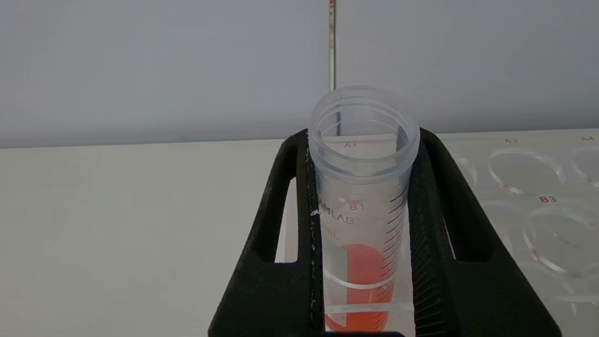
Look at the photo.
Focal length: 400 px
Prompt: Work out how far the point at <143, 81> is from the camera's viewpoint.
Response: 11.0 inches

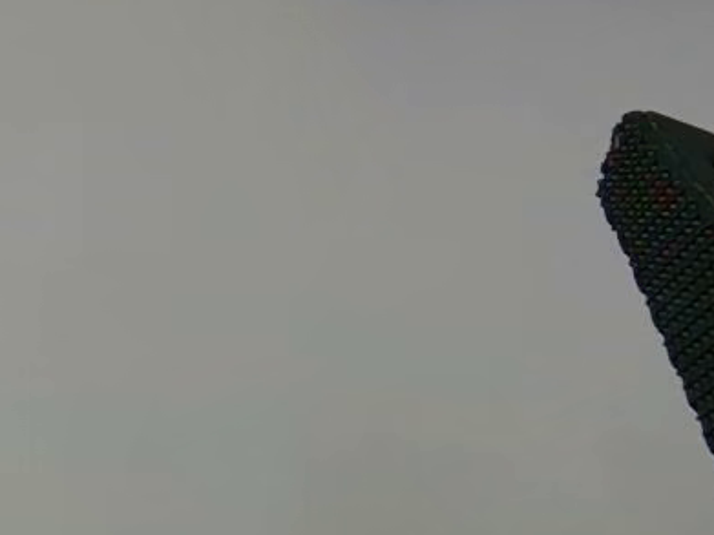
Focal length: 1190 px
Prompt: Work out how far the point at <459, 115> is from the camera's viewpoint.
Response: 15.6 inches

